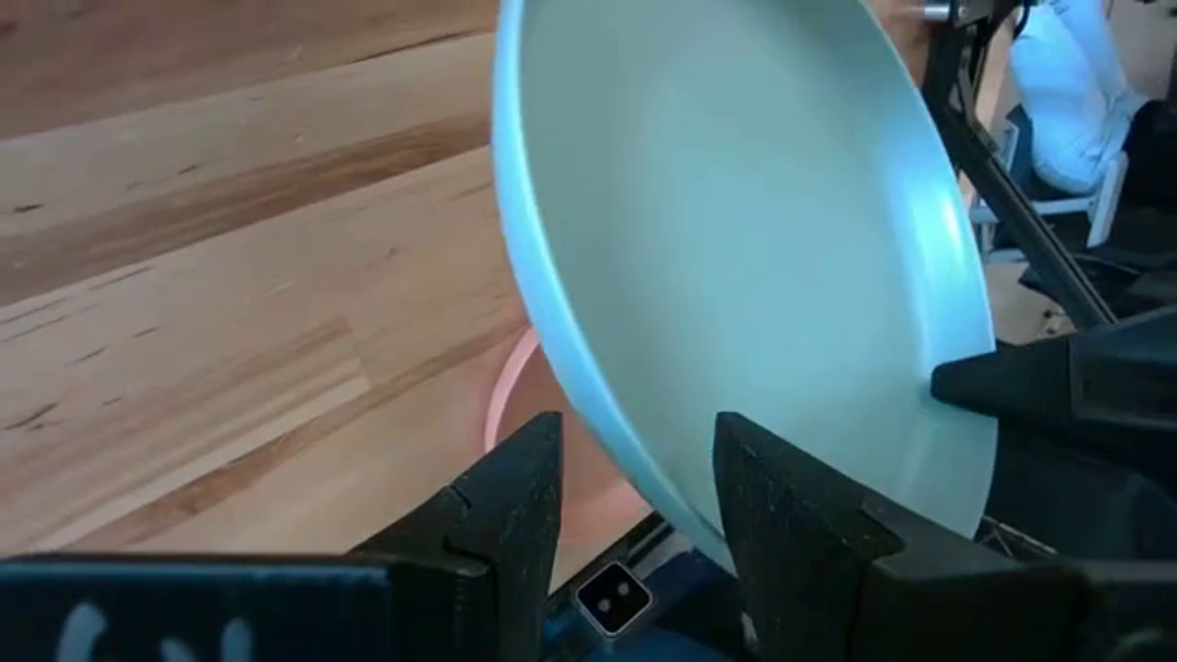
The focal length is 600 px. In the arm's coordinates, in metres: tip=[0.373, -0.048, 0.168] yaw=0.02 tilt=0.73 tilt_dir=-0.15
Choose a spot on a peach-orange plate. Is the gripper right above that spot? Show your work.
Peach-orange plate: pixel (602, 502)
Where the gripper would land: (647, 440)
Error right in the picture: about 0.152 m (measured parallel to the ground, though from here the point appears left of the landing spot)
Error up in the picture: about -0.224 m
Picture right, in the arm's axes = (cos(yaw), sin(yaw)) = (cos(0.02), sin(0.02)) = (1.000, 0.020)
Picture up, in the arm's axes = (-sin(yaw), cos(yaw)) = (-0.020, 1.000)
Move = error right * picture right + error up * picture up = 0.152 * (1.000, 0.020) + (-0.224) * (-0.020, 1.000) = (0.156, -0.221) m
Goal = tip + move = (0.373, -0.048) + (0.156, -0.221) = (0.529, -0.269) m
Length of the move = sqrt(0.156^2 + (-0.221)^2) = 0.271 m
Lined up (within 0.02 m)? 0.271 >= 0.02, so no
